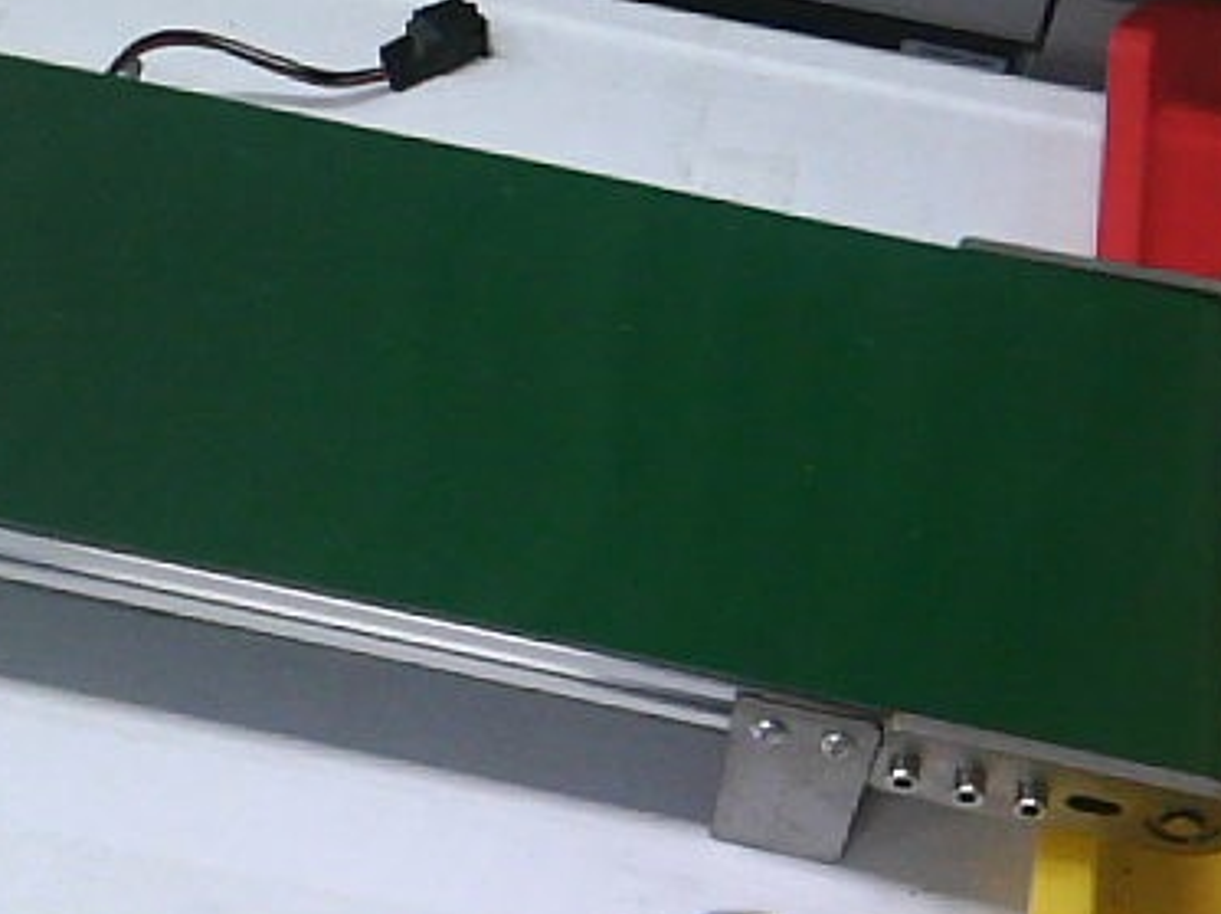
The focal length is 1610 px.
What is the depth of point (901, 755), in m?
0.355
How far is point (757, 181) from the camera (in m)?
0.543
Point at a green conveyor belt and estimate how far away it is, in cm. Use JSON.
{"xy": [780, 453], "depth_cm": 39.0}
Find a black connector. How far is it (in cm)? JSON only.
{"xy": [446, 34], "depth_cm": 55.7}
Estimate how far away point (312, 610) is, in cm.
35.9
